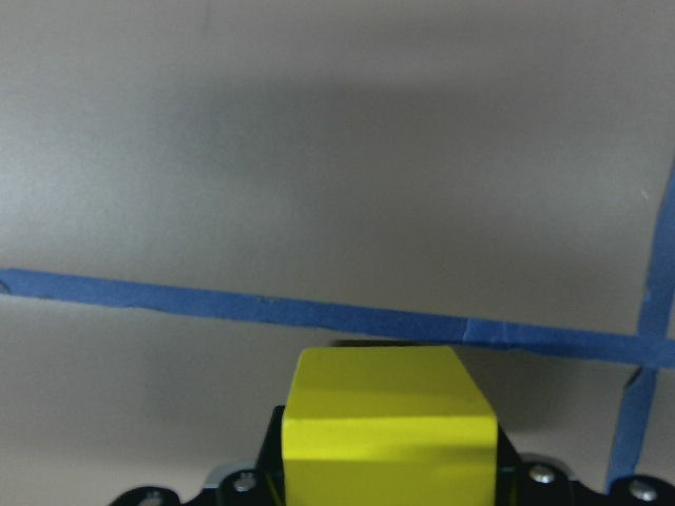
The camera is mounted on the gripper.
Tell me the distance from the viewpoint to the spot at (225, 311). Report lengths in mm. No need to be exact.
=> approximately 171 mm
Tell me the distance from the viewpoint to the spot at (401, 166). Report lengths in mm. No need to be exact.
=> approximately 160 mm
Tell me the distance from the viewpoint to the spot at (454, 429). Report lengths in mm. No need to be exact.
=> approximately 115 mm
